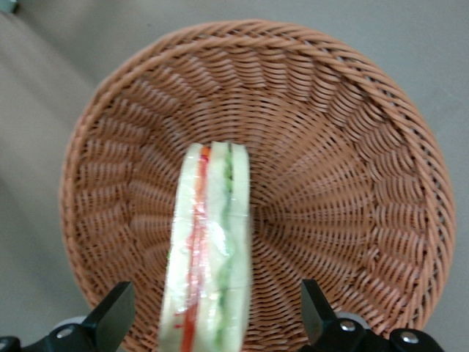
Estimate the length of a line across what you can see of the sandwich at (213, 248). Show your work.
True size ≈ 5.2 cm
Endpoints: (170, 244), (251, 252)
Apparent size = √((251 - 170)² + (252 - 244)²) = 81 px
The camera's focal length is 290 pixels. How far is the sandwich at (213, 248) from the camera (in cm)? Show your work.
Distance from the camera = focal length · true size / apparent size = 290 · 5.2 / 81 = 18.6 cm
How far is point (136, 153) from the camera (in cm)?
25.9
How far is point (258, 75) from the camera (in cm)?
21.7
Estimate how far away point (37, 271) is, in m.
0.316
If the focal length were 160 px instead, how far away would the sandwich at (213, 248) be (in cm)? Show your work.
Distance from the camera = focal length · true size / apparent size = 160 · 5.2 / 81 = 10.3 cm
